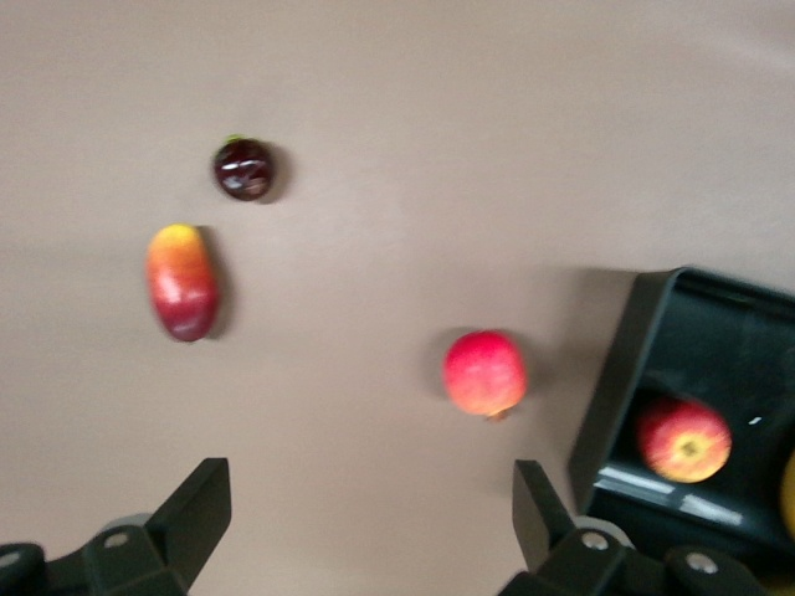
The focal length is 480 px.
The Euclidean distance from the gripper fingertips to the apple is 35 centimetres.
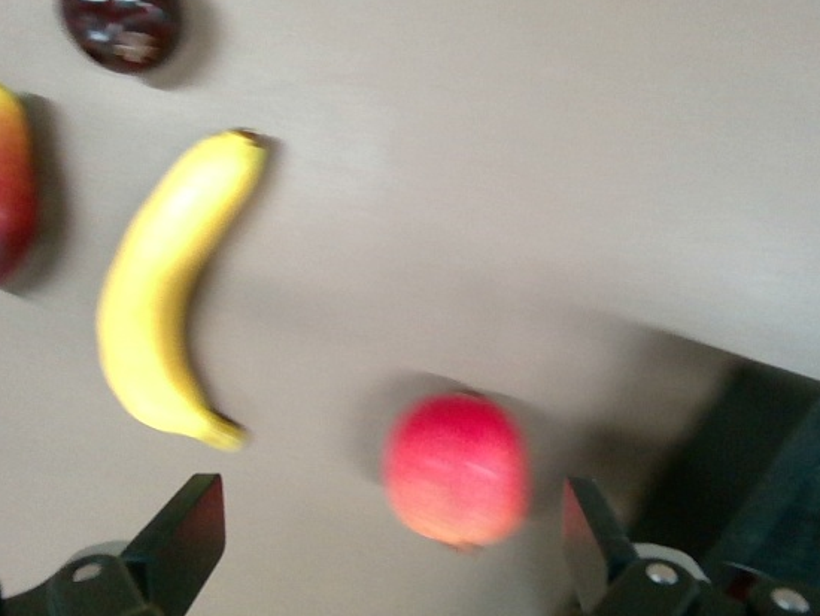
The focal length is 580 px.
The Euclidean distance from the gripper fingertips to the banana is 23 centimetres.
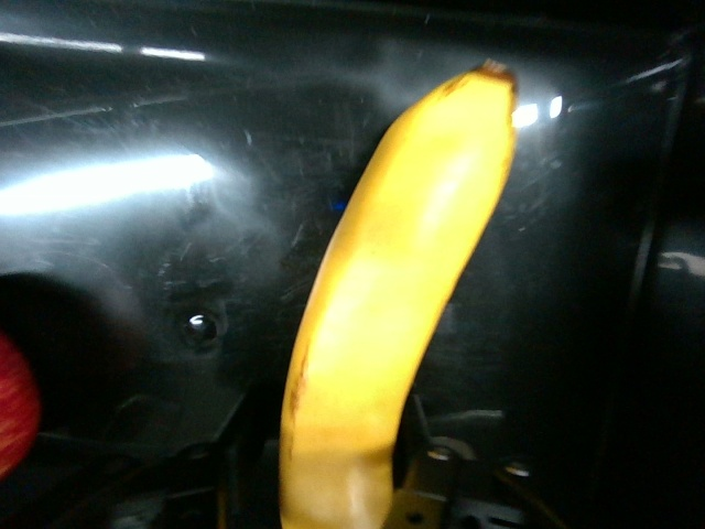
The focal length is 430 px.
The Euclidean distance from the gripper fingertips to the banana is 7 centimetres.
